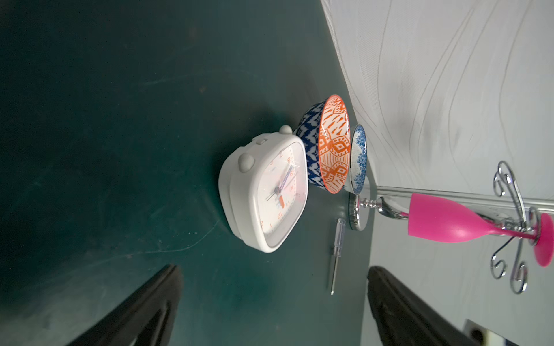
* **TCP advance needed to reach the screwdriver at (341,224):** 10.5 inches
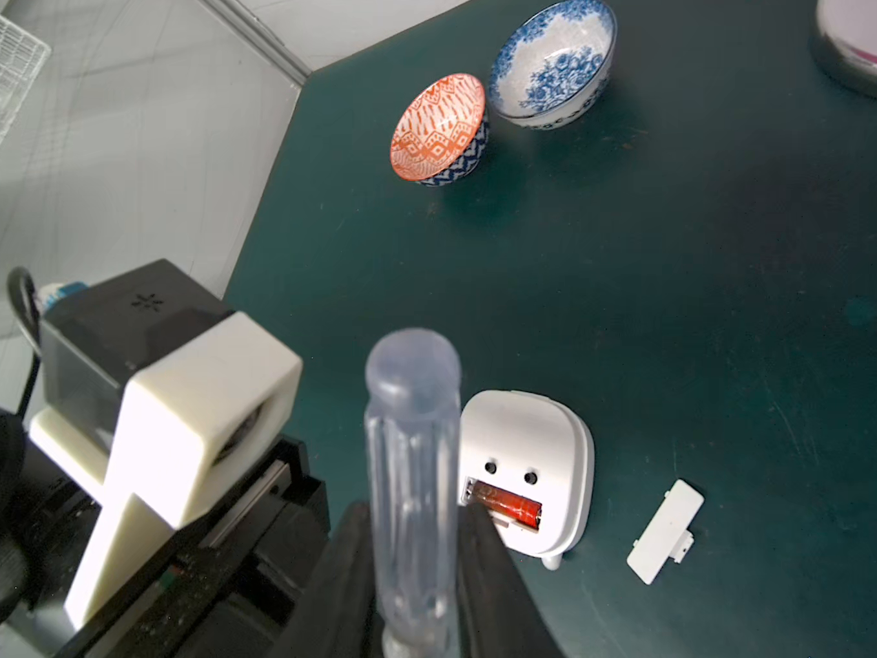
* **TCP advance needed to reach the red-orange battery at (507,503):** 5.4 inches
